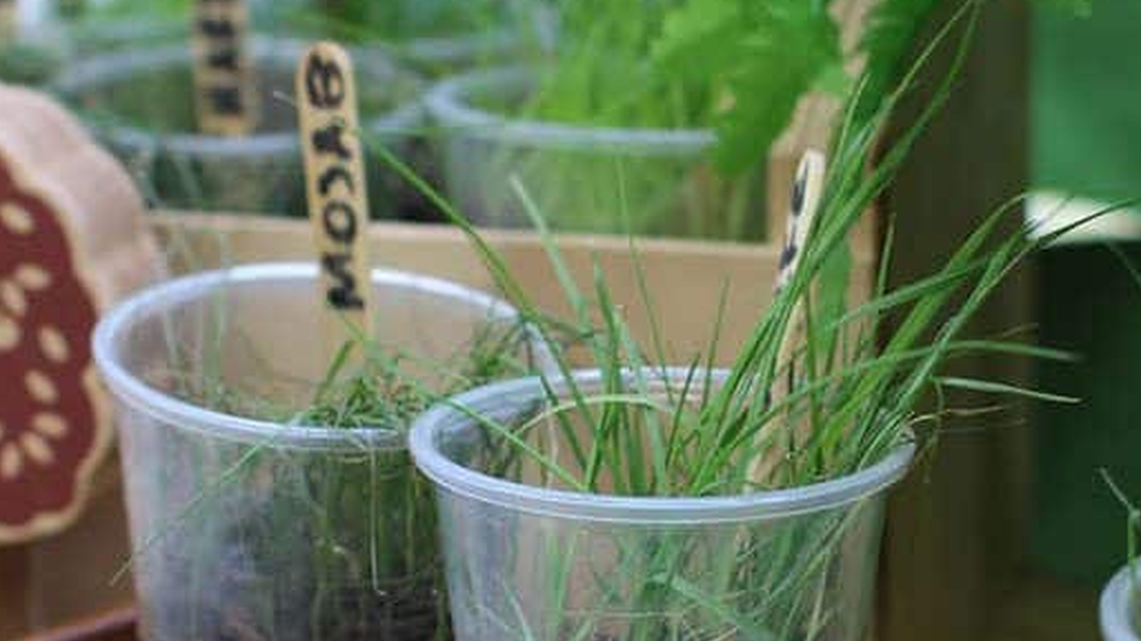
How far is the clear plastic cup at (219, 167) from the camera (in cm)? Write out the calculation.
Opposite edges: (50, 89), (421, 91)
Physical size across the view ≈ 11.8 cm
Apparent size = √((421 − 50)² + (91 − 89)²) = 371 px
Focal length ≈ 2430 px
Depth = focal length × physical size / apparent size = 2430 × 11.8 / 371 = 77.3 cm
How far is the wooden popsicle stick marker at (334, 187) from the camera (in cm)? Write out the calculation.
Opposite edges: (320, 41), (350, 334)
Physical size across the view ≈ 7.6 cm
Apparent size = √((350 − 320)² + (334 − 41)²) = 295 px
Depth = focal length × physical size / apparent size = 2430 × 7.6 / 295 = 62.6 cm
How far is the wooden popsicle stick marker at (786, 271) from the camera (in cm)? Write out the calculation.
Opposite edges: (813, 148), (760, 482)
Physical size across the view ≈ 7.5 cm
Apparent size = √((813 − 760)² + (482 − 148)²) = 338 px
Depth = focal length × physical size / apparent size = 2430 × 7.5 / 338 = 53.9 cm
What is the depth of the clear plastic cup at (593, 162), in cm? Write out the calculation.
Opposite edges: (443, 166), (760, 182)
Physical size across the view ≈ 9.2 cm
Apparent size = √((760 − 443)² + (182 − 166)²) = 317 px
Depth = focal length × physical size / apparent size = 2430 × 9.2 / 317 = 70.5 cm
